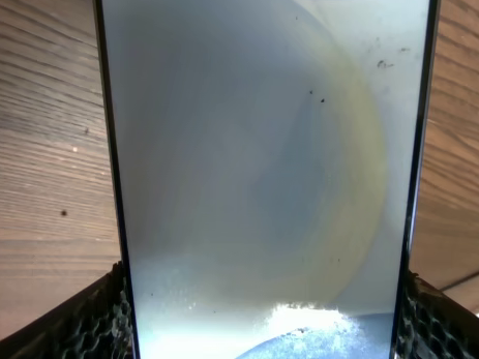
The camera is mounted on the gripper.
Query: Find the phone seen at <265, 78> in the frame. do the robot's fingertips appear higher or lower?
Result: Lower.
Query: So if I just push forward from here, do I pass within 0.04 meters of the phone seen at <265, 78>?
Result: Nope.
